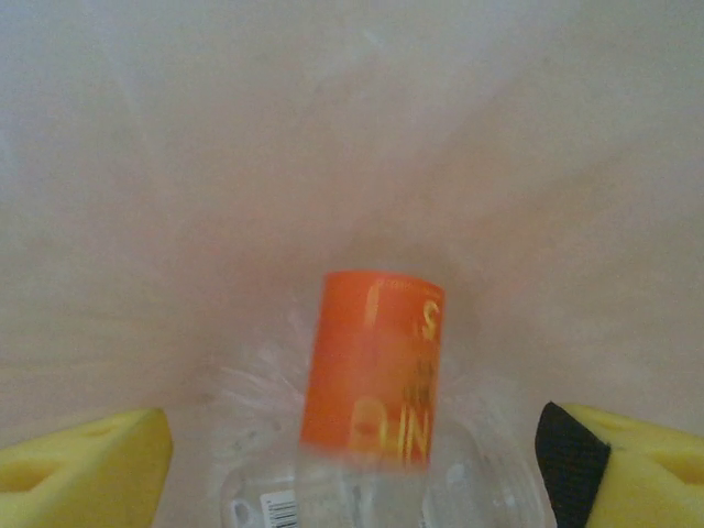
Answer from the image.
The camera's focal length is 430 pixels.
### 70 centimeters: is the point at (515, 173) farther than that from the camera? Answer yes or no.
No

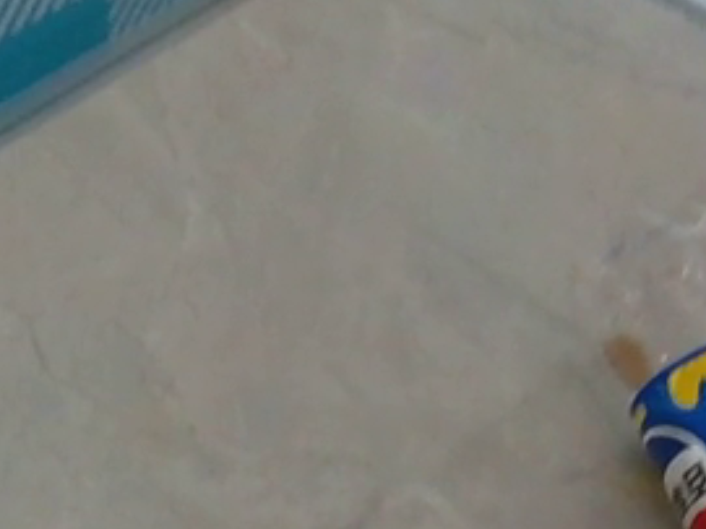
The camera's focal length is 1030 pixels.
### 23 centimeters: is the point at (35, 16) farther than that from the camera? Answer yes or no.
Yes

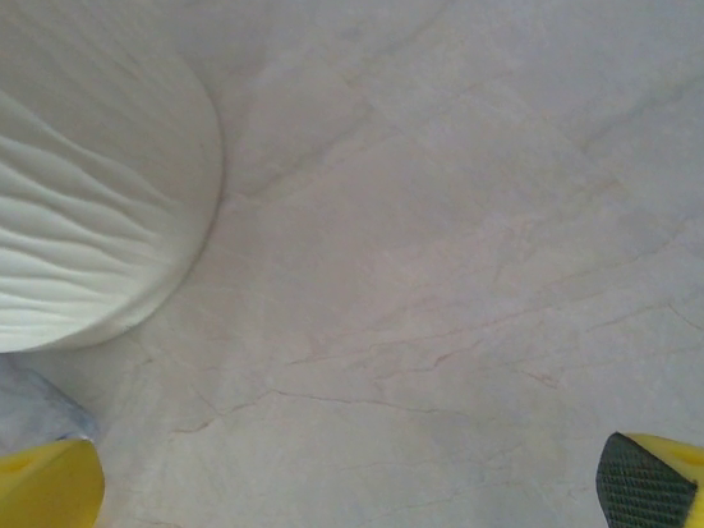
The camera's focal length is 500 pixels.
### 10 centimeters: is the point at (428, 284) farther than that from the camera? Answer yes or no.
Yes

